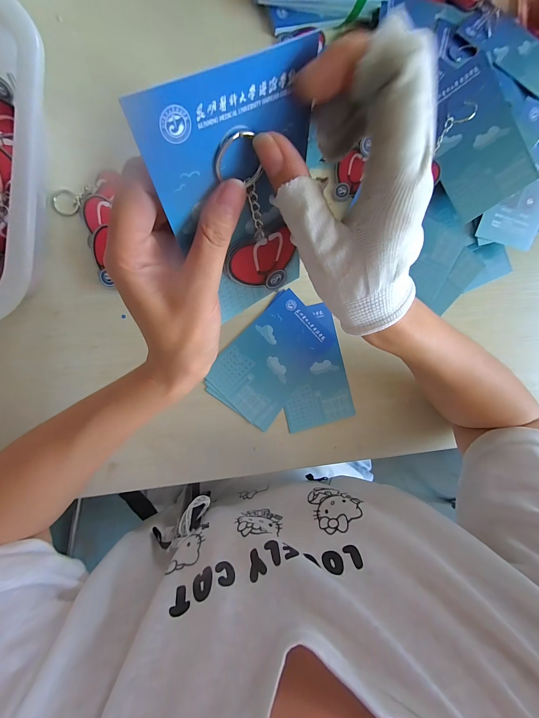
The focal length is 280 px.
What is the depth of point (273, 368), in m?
0.301
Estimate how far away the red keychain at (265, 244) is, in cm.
16.2
